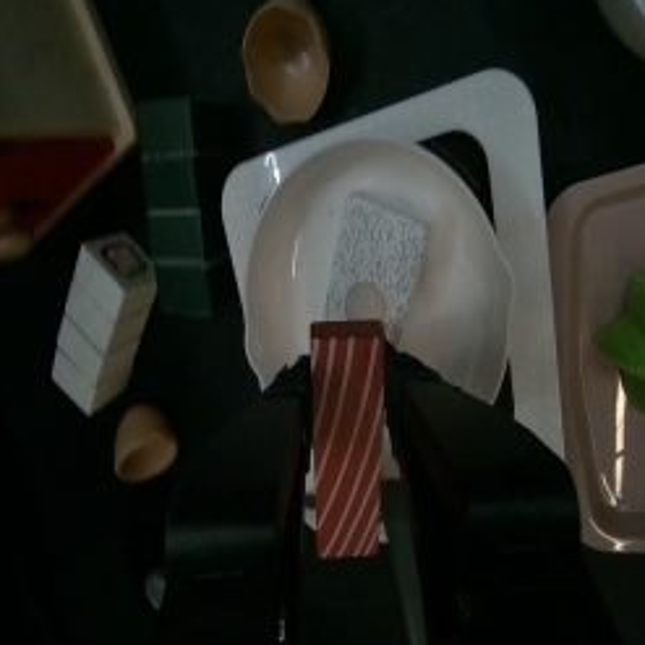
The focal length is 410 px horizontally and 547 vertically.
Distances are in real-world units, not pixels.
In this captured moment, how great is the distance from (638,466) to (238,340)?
231 mm

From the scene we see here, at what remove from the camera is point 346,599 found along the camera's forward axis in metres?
0.296

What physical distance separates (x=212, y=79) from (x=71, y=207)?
0.140 meters

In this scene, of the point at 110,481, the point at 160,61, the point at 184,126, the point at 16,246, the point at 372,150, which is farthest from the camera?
the point at 110,481

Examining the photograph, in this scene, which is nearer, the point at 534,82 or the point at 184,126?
the point at 534,82

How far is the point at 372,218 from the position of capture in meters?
0.166

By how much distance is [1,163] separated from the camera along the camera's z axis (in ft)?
0.682

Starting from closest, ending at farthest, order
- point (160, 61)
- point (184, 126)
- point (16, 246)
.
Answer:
point (184, 126)
point (160, 61)
point (16, 246)

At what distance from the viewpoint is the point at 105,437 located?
1.139 feet

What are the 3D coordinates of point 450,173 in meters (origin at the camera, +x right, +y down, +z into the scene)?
(0.047, -0.041, 0.148)

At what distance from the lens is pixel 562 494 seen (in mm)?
71

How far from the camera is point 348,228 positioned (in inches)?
6.72

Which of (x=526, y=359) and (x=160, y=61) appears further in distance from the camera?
(x=160, y=61)

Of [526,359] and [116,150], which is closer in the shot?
[526,359]

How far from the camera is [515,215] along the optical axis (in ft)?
0.552

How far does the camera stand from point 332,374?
0.417ft

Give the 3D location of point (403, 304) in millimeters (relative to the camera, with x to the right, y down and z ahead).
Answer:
(34, -6, 171)

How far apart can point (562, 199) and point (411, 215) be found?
74 millimetres

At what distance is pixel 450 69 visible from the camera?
192 mm

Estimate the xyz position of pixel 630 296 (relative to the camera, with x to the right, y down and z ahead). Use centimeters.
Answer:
(14.2, -0.9, 18.5)

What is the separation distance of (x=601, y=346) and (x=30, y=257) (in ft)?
1.296

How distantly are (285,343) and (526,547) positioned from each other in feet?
0.473

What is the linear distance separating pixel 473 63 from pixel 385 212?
0.251 feet
